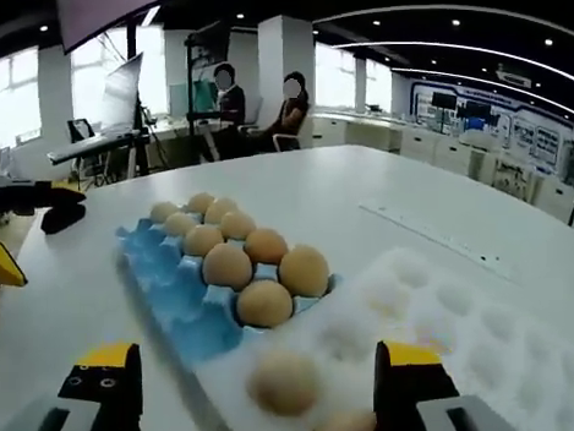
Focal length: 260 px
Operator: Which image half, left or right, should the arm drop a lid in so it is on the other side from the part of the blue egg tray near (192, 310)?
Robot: Right.
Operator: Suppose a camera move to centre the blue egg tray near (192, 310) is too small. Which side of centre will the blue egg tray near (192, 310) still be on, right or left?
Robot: Left.
